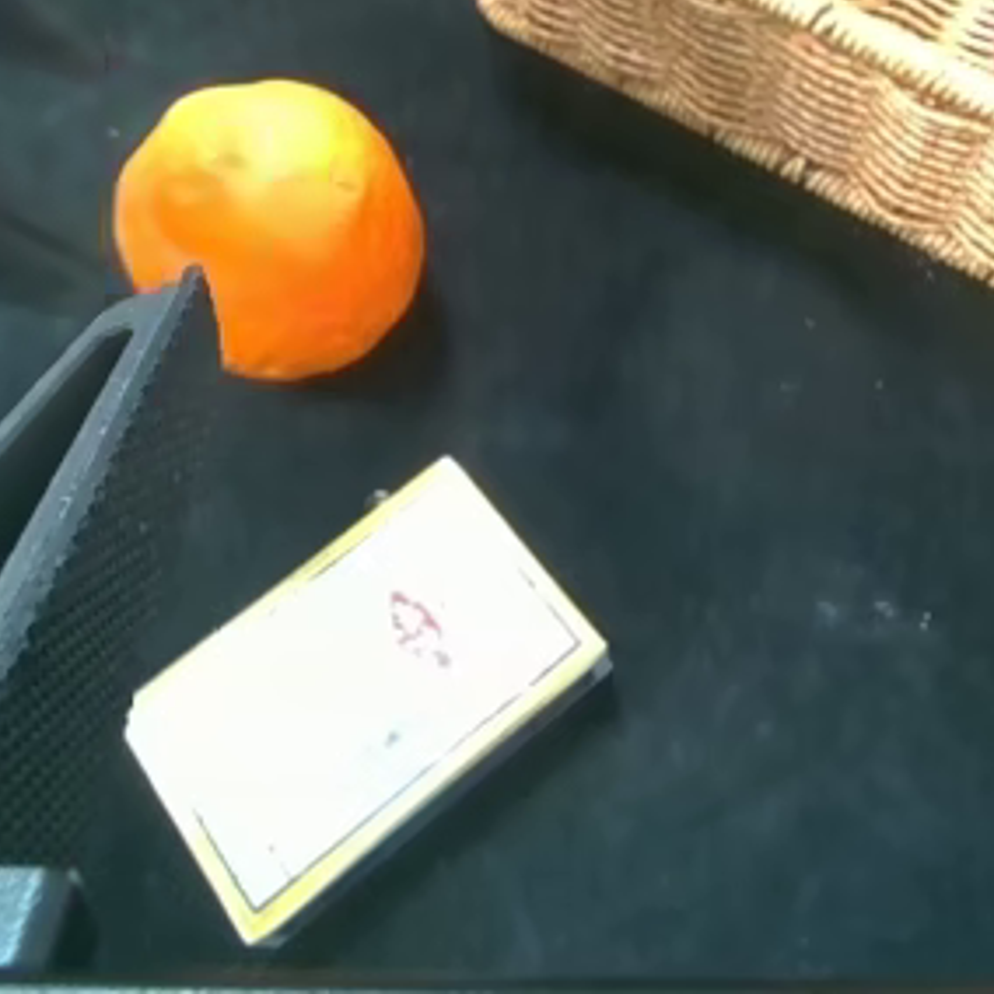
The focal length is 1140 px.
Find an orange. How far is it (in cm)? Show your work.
Pixel: (260, 183)
Endpoints: (162, 123), (390, 325)
Apparent size = √((390 − 162)² + (325 − 123)²) = 305 px
True size ≈ 7.2 cm
Distance = focal length × true size / apparent size = 1140 × 7.2 / 305 = 26.9 cm
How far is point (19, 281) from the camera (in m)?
0.212
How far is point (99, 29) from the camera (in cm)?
38.2
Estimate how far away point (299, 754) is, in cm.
25.0
